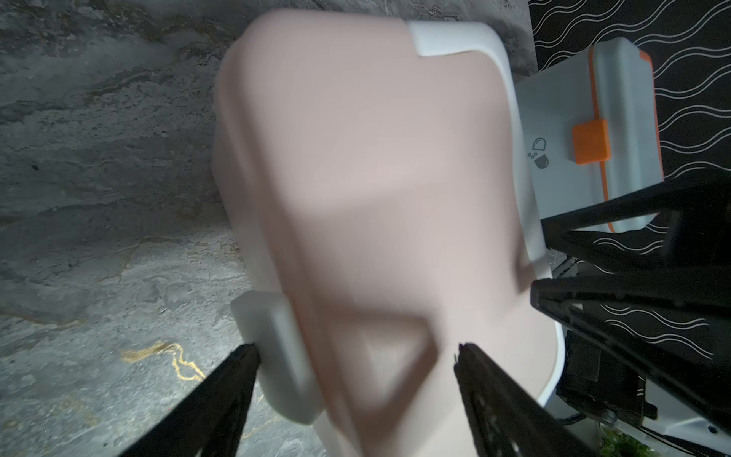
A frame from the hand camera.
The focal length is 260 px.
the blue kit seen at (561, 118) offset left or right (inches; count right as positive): +10.3
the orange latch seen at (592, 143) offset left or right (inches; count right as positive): +10.9
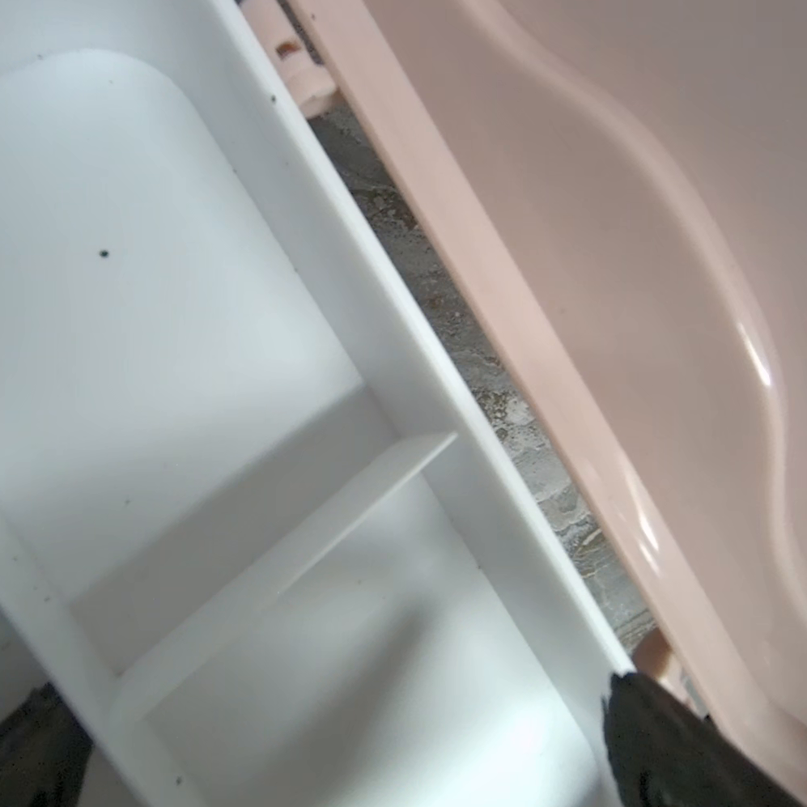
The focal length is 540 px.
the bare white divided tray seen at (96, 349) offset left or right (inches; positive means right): -1.9
